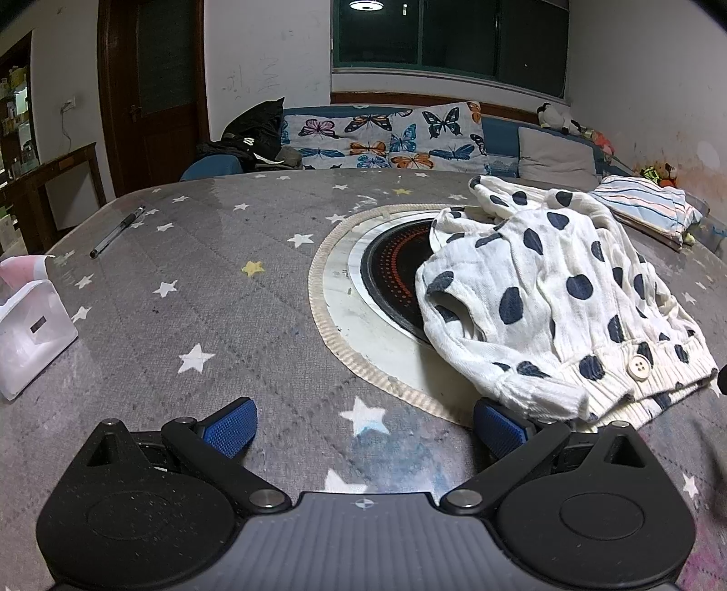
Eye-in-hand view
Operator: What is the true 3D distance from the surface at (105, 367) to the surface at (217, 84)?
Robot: 7.1 feet.
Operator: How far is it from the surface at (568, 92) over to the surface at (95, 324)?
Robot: 11.3 feet.
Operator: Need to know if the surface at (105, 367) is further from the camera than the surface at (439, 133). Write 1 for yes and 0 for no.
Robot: 0
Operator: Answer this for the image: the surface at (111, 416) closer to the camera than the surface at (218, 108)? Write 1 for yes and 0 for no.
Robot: 1
